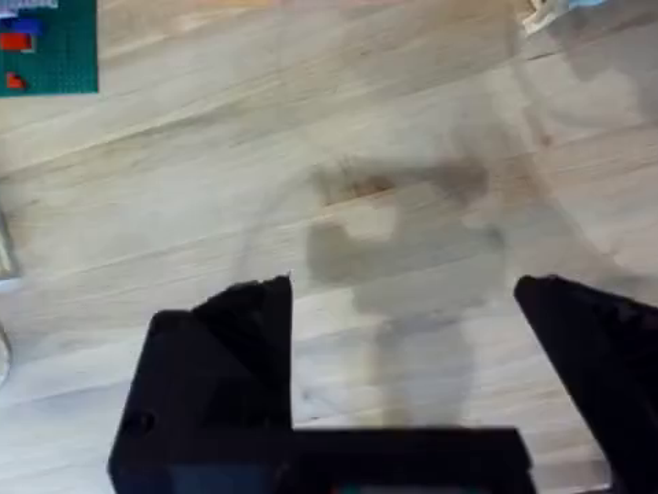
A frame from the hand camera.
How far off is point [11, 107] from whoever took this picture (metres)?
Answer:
0.570 m from the camera.
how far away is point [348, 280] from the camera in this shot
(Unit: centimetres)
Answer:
Its depth is about 54.9 cm.
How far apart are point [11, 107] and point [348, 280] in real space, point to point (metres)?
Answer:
They're about 0.449 m apart.
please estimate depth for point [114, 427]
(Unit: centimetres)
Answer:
It's 57.9 cm away.
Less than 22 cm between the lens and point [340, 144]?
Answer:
no
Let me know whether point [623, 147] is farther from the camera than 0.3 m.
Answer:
yes
